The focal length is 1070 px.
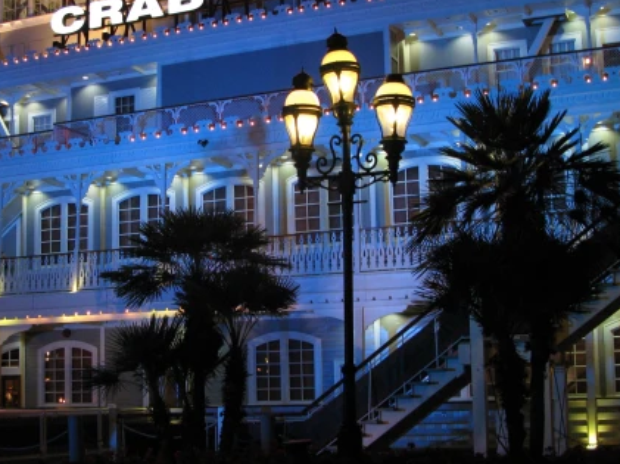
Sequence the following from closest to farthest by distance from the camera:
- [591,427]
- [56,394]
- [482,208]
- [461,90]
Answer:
[482,208], [591,427], [461,90], [56,394]

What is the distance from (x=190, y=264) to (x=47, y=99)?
56.2ft

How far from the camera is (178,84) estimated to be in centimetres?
3023

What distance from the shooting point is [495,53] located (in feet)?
92.4

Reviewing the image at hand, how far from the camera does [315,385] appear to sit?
1047 inches

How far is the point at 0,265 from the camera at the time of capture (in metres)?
27.9

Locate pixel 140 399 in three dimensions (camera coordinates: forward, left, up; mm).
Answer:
(28182, 4482, -4446)

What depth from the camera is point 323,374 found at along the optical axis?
87.1ft

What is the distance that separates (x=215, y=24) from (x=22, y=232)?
810cm

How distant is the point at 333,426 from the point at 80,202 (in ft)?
41.9

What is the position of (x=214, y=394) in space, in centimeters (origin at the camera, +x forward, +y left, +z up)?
(2743, 246, -416)

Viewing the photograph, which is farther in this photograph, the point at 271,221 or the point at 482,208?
the point at 271,221

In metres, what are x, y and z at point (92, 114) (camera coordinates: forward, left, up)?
(31.30, 6.41, 3.47)

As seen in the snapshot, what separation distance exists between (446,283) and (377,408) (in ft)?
14.4

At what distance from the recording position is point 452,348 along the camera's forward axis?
56.2 feet

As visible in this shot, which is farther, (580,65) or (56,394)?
(56,394)

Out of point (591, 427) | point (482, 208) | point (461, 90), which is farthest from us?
point (461, 90)

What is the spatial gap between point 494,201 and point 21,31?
2552 centimetres

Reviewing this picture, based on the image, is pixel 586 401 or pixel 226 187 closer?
pixel 586 401

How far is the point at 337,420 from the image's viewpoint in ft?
56.7

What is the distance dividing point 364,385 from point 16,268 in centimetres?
1355

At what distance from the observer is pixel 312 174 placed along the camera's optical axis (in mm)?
27676

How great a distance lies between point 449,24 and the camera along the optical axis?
2800 cm
